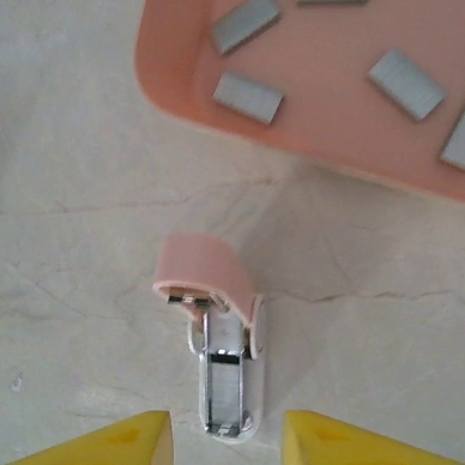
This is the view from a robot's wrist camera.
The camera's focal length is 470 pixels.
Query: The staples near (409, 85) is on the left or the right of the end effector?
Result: The answer is right.
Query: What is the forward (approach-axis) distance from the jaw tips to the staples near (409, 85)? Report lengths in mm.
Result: 115 mm.
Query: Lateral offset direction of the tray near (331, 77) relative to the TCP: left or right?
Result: Right!
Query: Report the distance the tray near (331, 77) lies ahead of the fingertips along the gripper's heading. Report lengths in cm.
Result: The tray near (331, 77) is 12.8 cm ahead.
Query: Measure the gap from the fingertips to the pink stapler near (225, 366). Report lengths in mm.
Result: I estimate 95 mm.
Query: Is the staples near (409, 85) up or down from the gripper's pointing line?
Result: Move the gripper up.
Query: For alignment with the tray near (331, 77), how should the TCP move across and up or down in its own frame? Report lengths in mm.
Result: The gripper should go 42 mm right and 55 mm up.
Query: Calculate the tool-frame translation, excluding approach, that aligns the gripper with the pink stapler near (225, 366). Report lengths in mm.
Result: You'd move 1 mm right and 49 mm down.
